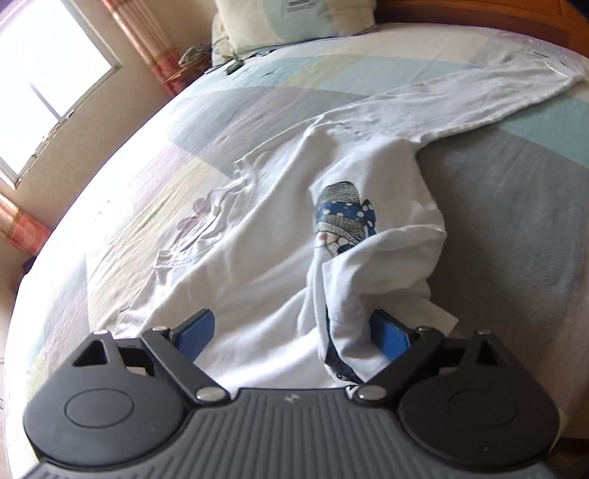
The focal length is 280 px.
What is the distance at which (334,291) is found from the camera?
5.31 inches

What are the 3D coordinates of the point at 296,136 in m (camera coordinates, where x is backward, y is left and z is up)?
(-0.368, -0.007, 0.161)

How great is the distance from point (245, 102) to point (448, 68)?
17.17 inches

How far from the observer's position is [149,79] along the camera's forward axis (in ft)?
5.733

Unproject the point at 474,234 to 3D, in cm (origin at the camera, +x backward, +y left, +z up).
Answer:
(-19.2, -15.2, 1.3)

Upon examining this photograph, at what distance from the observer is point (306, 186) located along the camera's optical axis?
29.1cm

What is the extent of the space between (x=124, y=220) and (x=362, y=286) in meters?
0.542

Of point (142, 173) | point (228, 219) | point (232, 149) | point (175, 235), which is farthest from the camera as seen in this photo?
point (142, 173)

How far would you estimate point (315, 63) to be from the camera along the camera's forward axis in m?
0.544

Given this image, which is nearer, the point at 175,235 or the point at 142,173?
the point at 175,235

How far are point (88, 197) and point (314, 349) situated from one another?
43.88 inches

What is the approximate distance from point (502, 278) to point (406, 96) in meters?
0.290

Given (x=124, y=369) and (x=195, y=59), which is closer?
(x=124, y=369)

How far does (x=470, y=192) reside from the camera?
0.697ft

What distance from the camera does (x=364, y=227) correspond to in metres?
0.174

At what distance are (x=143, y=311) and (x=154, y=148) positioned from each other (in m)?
0.597

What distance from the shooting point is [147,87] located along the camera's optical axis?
1775 millimetres

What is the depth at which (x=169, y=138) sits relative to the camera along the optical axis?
687 millimetres

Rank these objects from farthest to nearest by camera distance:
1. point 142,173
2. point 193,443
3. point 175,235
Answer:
point 142,173 > point 175,235 > point 193,443

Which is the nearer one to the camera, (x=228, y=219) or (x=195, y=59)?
(x=228, y=219)

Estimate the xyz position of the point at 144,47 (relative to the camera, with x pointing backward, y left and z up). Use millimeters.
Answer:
(-1494, 1163, 1599)

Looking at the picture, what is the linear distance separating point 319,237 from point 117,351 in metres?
0.137

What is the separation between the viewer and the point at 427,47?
404 millimetres
